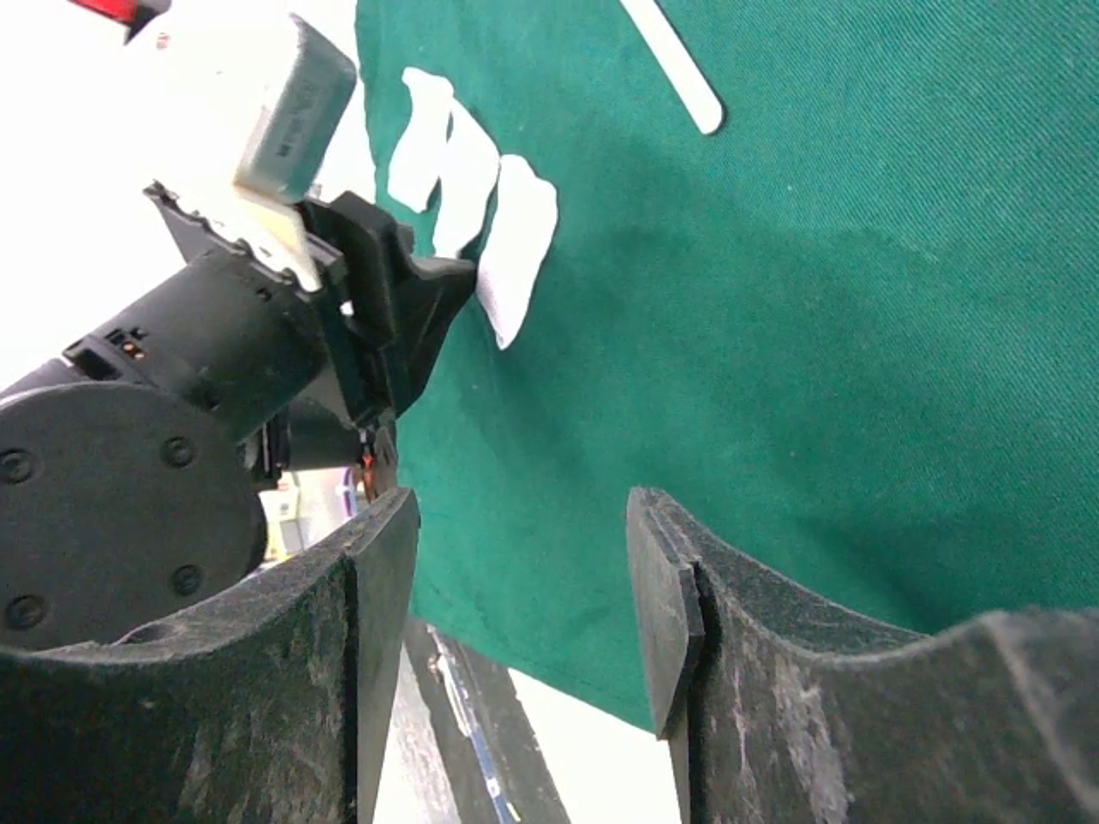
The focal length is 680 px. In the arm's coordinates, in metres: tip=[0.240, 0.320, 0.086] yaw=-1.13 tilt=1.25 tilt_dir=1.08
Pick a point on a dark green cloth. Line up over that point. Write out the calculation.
Dark green cloth: pixel (814, 318)
Spot straight below the gripper: (741, 480)
Error right in the picture ~ 0.025 m
Error up in the picture ~ 0.040 m
Picture right, in the arm's axes = (cos(yaw), sin(yaw)) = (cos(-1.13), sin(-1.13)) = (0.427, -0.904)
Picture up, in the arm's axes = (-sin(yaw), cos(yaw)) = (0.904, 0.427)
Move = error right * picture right + error up * picture up = 0.025 * (0.427, -0.904) + 0.040 * (0.904, 0.427) = (0.047, -0.006) m
New position = tip + move = (0.240, 0.320) + (0.047, -0.006) = (0.287, 0.314) m
Length of the move = sqrt(0.047**2 + (-0.006)**2) = 0.047 m
Lined up already (within 0.02 m)? 0.047 >= 0.02, so no
